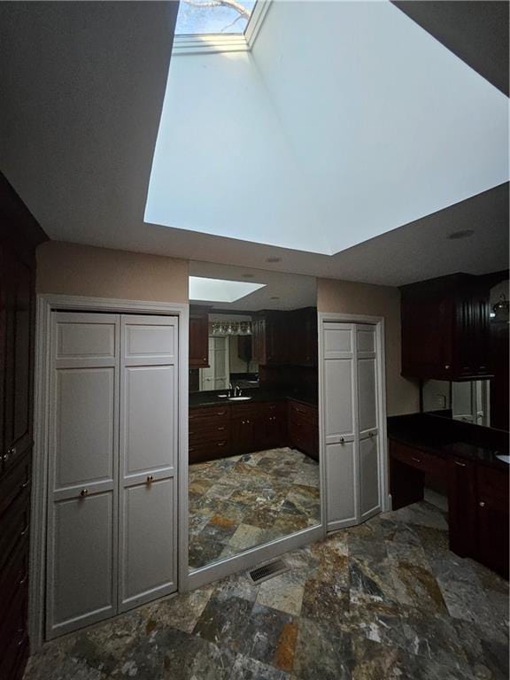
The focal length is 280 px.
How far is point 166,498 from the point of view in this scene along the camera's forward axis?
1967 mm

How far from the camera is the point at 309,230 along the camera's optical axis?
1950mm

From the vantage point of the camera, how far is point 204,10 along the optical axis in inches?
46.3

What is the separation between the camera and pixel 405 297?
3.06 m

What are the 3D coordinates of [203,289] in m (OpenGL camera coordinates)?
(-0.70, 0.68, -3.76)

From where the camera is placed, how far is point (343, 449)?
2.71 metres

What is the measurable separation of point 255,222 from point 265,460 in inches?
137

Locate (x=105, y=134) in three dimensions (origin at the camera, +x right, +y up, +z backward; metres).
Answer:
(-0.48, 0.66, -0.89)

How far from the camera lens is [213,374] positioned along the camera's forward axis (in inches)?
183

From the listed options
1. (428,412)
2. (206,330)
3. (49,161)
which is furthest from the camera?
(206,330)

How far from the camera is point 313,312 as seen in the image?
13.9 ft

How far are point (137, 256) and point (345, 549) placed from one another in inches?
114

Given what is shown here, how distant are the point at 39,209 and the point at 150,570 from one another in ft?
7.49

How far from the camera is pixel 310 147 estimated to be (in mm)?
1570

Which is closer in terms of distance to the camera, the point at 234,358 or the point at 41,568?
the point at 41,568

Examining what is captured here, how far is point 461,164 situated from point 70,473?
2.64 metres

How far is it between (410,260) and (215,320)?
299cm

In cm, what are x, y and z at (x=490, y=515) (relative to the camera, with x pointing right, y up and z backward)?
(174, -129, -205)

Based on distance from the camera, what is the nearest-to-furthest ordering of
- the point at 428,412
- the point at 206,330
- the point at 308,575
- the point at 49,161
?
1. the point at 49,161
2. the point at 308,575
3. the point at 428,412
4. the point at 206,330

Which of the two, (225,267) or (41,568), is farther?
(225,267)

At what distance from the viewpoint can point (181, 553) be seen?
6.48 ft

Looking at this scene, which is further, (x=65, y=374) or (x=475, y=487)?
(x=475, y=487)

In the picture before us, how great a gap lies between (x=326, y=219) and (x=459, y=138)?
809mm
